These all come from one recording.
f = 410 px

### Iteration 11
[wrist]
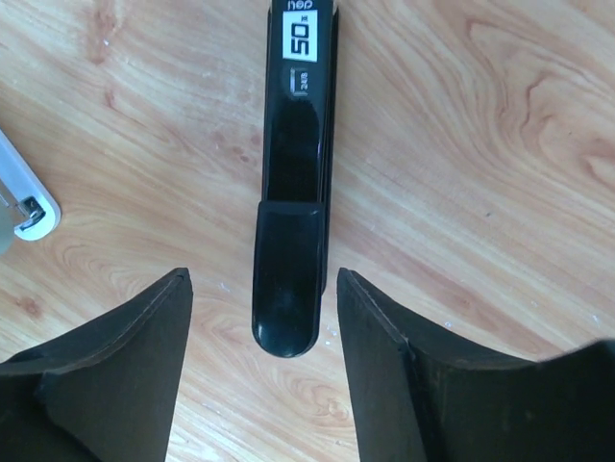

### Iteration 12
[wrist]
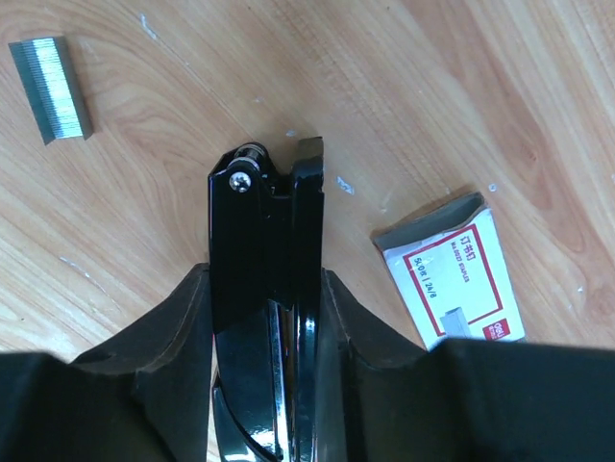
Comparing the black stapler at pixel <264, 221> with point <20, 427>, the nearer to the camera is point <20, 427>.
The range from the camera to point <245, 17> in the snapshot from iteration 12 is 11.6 cm.
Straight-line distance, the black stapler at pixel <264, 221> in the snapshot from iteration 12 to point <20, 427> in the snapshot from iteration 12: 9.0 cm.
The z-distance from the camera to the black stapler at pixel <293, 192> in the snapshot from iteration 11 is 17.6 cm.
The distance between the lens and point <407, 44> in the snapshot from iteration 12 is 12.7 cm.
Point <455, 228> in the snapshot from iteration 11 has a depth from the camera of 22.1 cm.
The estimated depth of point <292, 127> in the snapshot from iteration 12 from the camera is 13.3 cm.
